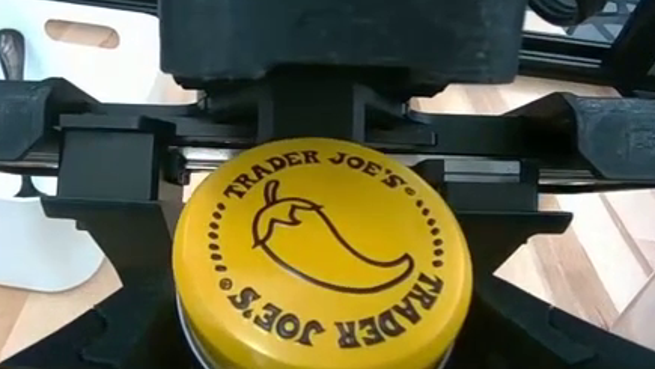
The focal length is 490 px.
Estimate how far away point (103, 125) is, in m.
0.110
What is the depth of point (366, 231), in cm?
7.8
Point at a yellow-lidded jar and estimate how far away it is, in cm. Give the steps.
Pixel: (319, 277)
Endpoints: (175, 279), (472, 279)
Span in the image = 472 - 175 = 297 px
True span ≈ 4.5 cm
Distance from the camera = focal length * true span / span in the image = 490 * 4.5 / 297 = 7.4 cm
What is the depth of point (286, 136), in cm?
9.9
